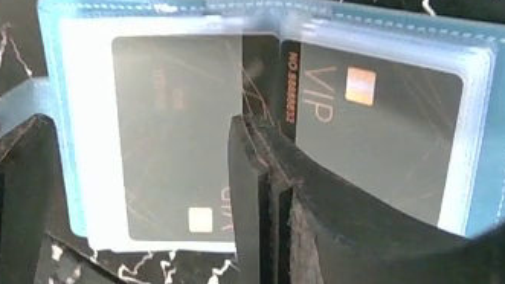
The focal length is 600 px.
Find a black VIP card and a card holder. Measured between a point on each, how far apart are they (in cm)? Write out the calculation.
Black VIP card: at (374, 119), depth ≈ 17.8 cm
Card holder: at (414, 104), depth ≈ 17.0 cm
Difference across the image ≈ 1.0 cm
Depth difference = 17.8 − 17.0 = 0.8 cm
Straight-line distance = √(difference across the image² + depth difference²) = √(1.0² + 0.8²) = 1.3 cm
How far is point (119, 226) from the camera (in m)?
0.225
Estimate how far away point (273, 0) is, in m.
0.193
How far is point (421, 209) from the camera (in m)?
0.181
